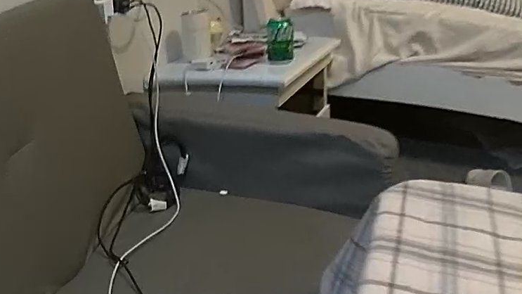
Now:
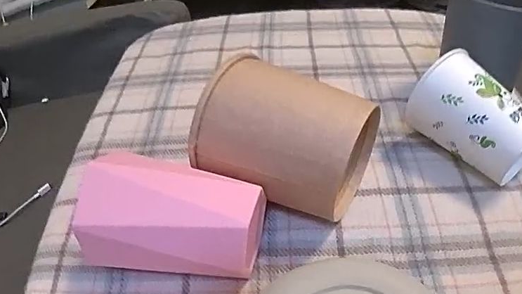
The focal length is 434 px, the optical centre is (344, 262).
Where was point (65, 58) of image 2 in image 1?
[259, 158]
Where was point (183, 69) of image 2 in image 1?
[461, 250]
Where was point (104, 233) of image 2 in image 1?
out of view
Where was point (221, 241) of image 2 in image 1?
out of view
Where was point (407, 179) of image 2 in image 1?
out of view
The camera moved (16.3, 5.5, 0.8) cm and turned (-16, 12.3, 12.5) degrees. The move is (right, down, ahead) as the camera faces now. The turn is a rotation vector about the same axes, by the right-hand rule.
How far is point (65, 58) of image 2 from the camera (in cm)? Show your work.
Same point in image 1: (259, 158)
Lens distortion: too large to triangulate
Depth by eye ≈ 63.3 cm
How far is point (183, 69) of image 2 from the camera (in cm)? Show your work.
Same point in image 1: (461, 250)
Lens distortion: too large to triangulate
Depth by eye ≈ 36.8 cm
